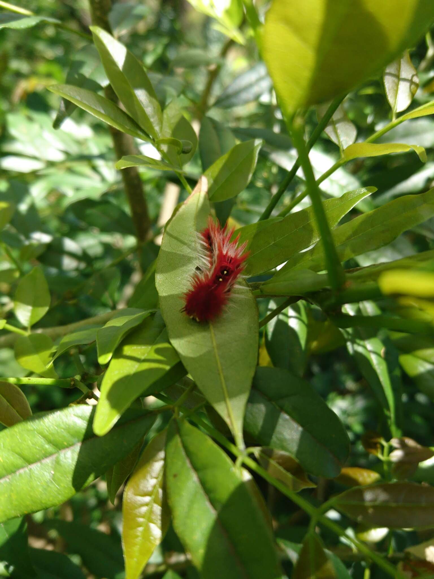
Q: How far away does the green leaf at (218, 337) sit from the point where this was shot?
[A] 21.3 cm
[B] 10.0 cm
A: [A] 21.3 cm
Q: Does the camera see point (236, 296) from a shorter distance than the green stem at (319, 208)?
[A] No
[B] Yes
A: [A] No
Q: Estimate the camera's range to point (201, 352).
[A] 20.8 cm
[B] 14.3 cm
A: [A] 20.8 cm
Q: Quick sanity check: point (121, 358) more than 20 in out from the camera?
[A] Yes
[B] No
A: [B] No
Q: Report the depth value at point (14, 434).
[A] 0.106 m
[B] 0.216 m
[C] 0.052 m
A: [B] 0.216 m
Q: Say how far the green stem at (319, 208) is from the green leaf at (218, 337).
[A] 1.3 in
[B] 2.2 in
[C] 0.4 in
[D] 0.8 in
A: [B] 2.2 in
